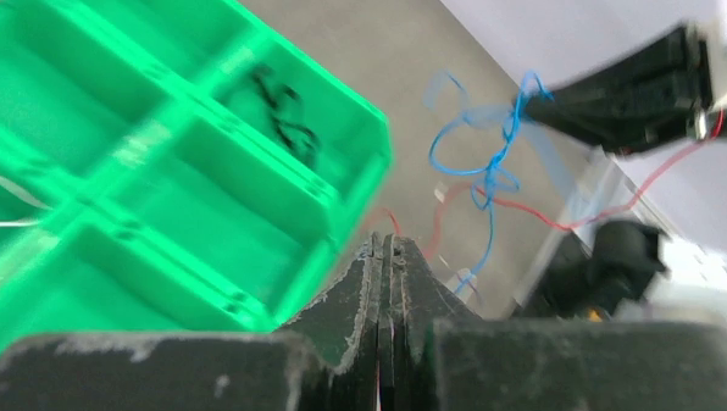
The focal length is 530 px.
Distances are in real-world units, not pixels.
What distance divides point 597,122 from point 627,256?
216 millimetres

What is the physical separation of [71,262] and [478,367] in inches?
17.05

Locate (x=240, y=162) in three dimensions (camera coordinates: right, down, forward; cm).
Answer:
(-10.5, -3.8, 46.3)

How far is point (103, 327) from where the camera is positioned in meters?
0.42

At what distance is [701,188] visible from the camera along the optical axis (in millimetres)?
781

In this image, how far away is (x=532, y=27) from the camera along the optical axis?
31.02 inches

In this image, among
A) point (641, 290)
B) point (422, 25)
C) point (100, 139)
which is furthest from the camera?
point (422, 25)

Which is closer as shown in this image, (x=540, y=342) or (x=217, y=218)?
(x=540, y=342)

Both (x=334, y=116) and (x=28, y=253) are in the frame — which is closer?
(x=28, y=253)

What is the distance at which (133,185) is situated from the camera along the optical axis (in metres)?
0.40

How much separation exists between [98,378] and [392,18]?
0.75 m

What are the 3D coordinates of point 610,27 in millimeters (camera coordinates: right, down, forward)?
(358, -257, 724)

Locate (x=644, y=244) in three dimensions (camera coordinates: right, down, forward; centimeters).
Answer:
(29.3, 4.1, 53.0)

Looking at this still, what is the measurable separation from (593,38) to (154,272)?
2.213 feet

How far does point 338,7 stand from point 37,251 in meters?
0.48

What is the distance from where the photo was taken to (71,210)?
366 millimetres

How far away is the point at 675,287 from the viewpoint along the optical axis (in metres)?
0.51

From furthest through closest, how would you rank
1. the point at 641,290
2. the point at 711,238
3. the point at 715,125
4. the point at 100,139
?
the point at 711,238 > the point at 641,290 > the point at 100,139 > the point at 715,125

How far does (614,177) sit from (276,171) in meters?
0.60

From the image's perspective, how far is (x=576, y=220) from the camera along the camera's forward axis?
0.73 metres

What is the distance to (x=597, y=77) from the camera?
0.36 meters

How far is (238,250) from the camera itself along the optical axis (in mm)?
488

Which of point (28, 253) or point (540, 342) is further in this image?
point (28, 253)
